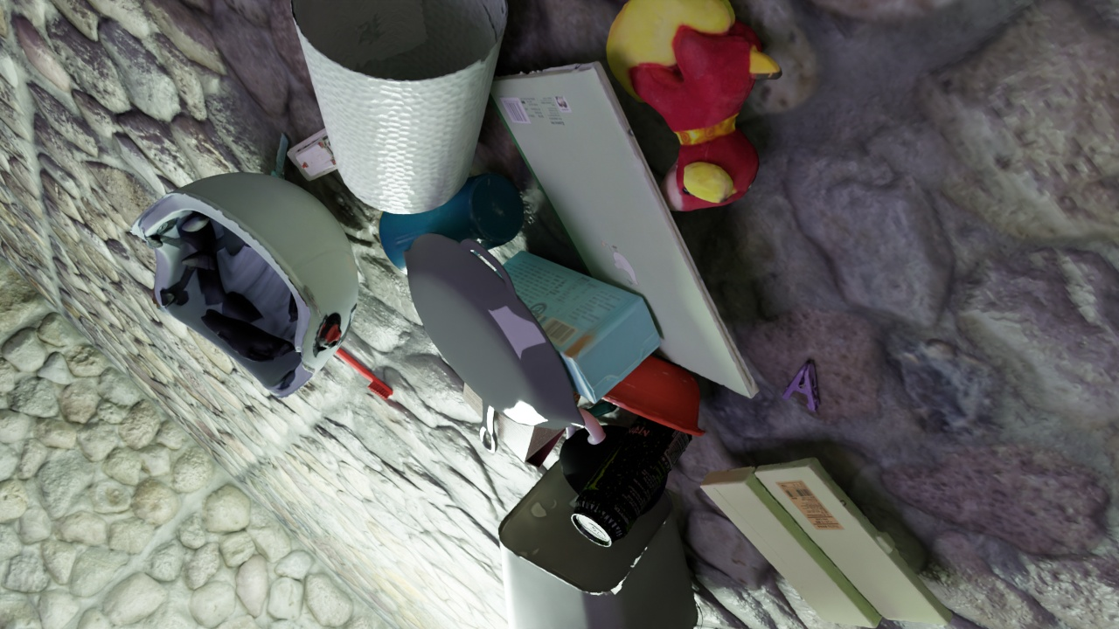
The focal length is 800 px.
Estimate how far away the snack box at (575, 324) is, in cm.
65.5
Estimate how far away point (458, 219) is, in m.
0.652
